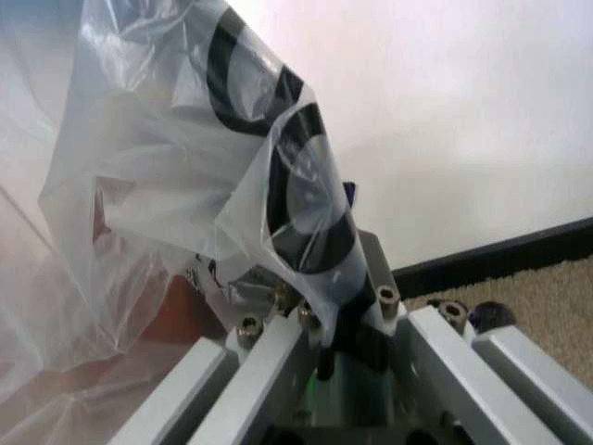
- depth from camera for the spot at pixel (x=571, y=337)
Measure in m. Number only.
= 0.369
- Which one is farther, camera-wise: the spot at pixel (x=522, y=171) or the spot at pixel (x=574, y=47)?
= spot at pixel (x=522, y=171)
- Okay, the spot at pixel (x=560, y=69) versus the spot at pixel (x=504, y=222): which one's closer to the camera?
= spot at pixel (x=560, y=69)
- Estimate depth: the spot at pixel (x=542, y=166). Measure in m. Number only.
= 0.382
